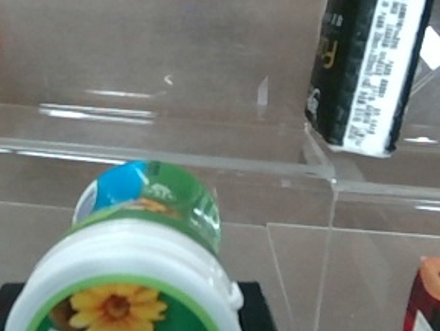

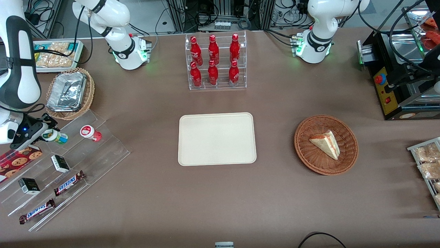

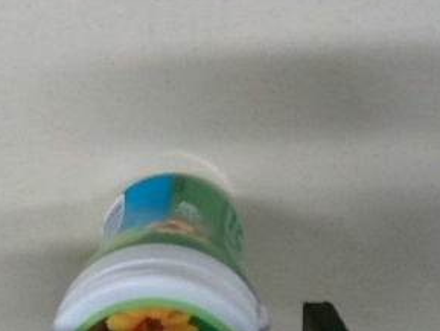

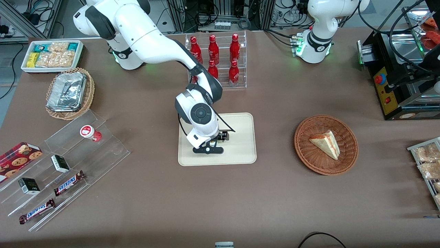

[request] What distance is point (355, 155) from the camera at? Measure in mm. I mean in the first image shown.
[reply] 238mm
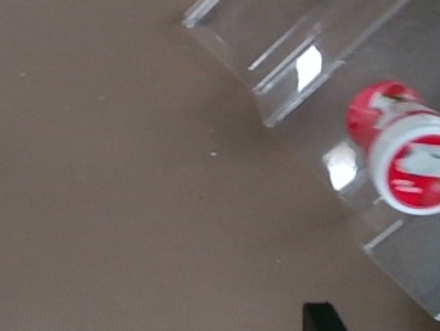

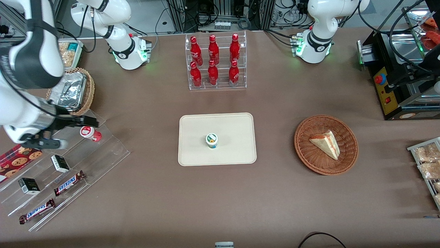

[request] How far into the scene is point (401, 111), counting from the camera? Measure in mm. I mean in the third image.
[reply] 211mm
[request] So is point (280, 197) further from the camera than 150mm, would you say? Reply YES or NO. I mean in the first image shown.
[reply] YES
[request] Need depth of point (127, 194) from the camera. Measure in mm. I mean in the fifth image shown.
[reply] 528mm
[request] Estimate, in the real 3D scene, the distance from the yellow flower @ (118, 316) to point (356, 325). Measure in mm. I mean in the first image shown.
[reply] 133mm
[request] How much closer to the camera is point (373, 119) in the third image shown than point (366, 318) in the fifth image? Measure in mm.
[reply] 379mm
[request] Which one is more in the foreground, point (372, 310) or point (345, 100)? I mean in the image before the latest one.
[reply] point (345, 100)
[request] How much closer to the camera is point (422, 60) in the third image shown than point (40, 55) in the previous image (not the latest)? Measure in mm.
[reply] 263mm
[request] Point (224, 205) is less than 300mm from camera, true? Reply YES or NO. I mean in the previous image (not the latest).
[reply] NO
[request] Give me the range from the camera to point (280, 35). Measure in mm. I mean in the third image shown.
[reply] 202mm
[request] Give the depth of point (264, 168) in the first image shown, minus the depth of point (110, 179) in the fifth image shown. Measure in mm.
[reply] -303mm
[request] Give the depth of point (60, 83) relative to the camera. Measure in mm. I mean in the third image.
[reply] 203mm
